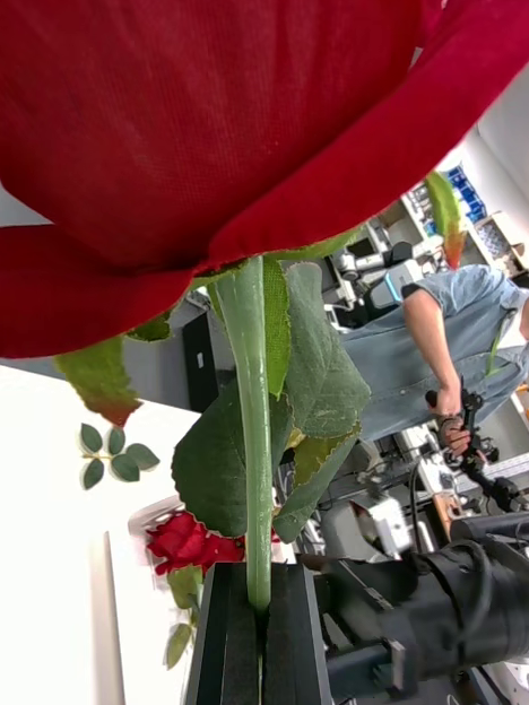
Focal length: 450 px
estimated depth of the surface at (432,489) - 251.9cm.
depth of the surface at (67,620) - 48.8cm.
nearest pick (the surface at (173,384), the surface at (149,417)) - The surface at (149,417).
